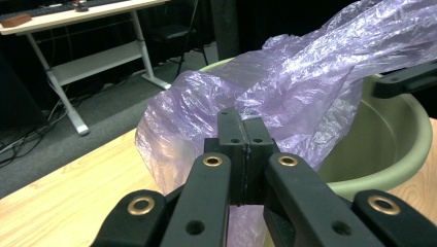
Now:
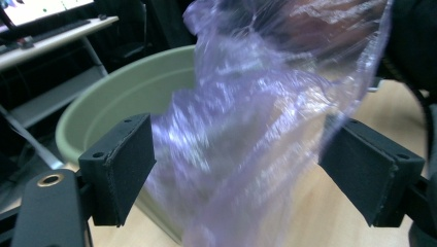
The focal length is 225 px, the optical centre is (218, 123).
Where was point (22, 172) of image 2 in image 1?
[49, 127]
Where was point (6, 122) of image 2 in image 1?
[46, 78]
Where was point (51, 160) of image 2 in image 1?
[78, 121]
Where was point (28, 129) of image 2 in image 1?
[63, 87]
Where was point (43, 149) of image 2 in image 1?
[72, 110]
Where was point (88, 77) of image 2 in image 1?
[127, 50]
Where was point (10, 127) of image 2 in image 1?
[49, 82]
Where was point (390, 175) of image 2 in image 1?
on the gripper
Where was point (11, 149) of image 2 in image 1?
[45, 104]
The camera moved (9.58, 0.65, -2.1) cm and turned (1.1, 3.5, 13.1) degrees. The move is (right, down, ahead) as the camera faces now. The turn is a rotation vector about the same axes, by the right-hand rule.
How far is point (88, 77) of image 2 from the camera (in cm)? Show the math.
Same point in image 1: (127, 50)
Lens distortion: small
Without the rotation = (127, 50) rotated by (-1.1, -3.5, -13.1) degrees = (97, 77)
Parallax in x = 97 − 88 = 9 px, too small to triangulate
Depth by eye ≈ 191.4 cm
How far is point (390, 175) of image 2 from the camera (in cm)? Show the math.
Same point in image 1: it moves with the camera, so can't triangulate
Depth by eye ≈ 6.5 cm
